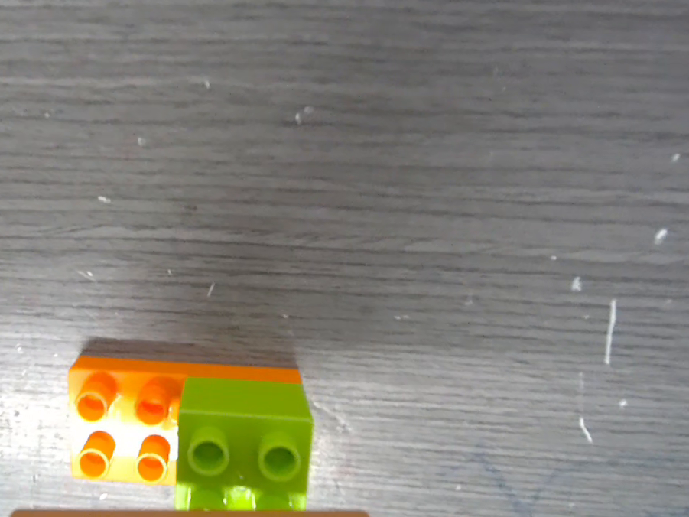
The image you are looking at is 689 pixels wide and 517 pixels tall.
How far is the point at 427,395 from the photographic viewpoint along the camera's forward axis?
15.1cm

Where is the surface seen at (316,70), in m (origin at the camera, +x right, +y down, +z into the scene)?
(-0.008, -0.042, 0.130)

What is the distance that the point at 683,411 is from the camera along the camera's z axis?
0.536ft

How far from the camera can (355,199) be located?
5.39 inches

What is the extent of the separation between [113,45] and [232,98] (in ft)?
0.104

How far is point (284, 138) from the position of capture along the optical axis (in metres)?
0.131

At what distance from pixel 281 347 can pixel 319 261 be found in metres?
0.024

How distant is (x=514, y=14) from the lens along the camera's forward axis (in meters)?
0.136

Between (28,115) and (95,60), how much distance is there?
0.071ft

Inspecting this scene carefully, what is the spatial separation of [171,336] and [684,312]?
13.2cm

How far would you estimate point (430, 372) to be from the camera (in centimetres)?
14.9

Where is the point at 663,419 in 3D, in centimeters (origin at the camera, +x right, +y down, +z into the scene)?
(8.1, 4.1, 16.3)

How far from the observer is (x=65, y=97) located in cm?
11.9

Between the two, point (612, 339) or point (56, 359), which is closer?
point (56, 359)

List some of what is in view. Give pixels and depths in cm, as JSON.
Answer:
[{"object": "lime green brick", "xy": [188, 430], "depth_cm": 11.0}]

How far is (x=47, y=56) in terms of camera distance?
116 millimetres

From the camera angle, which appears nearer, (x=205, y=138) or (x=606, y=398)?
(x=205, y=138)
